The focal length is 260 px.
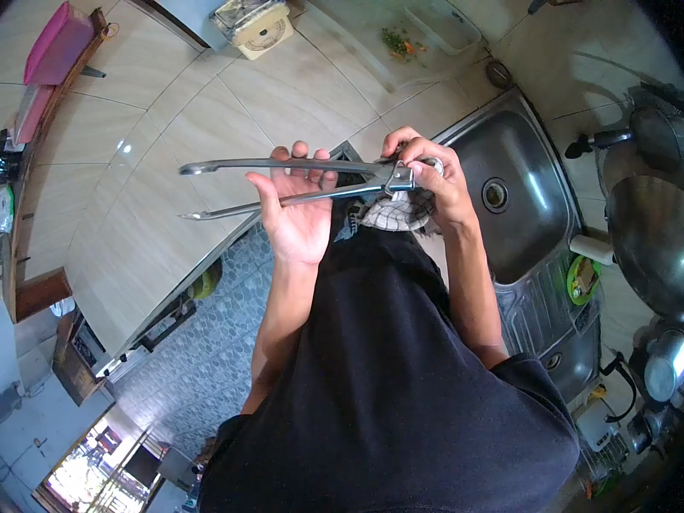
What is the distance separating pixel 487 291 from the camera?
1.097ft

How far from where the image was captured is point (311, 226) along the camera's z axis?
11.84 inches

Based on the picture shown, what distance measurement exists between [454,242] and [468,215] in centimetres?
5.1

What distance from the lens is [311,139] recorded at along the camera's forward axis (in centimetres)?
58.2

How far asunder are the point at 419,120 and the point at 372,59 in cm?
20.3

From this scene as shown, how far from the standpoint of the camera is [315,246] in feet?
1.00

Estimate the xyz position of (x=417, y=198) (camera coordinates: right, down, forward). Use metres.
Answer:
(0.092, -0.070, 0.305)

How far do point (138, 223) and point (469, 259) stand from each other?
0.91 m

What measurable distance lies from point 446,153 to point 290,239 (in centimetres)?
19.3

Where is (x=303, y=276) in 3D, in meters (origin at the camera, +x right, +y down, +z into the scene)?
(-0.047, 0.024, 0.318)

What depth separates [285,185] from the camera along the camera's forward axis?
29.0 cm

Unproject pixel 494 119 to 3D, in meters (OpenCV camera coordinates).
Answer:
(0.452, -0.396, 0.593)

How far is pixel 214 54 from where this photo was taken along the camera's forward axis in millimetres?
530

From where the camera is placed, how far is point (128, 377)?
2.07m

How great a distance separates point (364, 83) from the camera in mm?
548

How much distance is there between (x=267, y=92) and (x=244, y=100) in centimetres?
6.5

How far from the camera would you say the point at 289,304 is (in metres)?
0.33

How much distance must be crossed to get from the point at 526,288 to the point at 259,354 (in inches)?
29.27
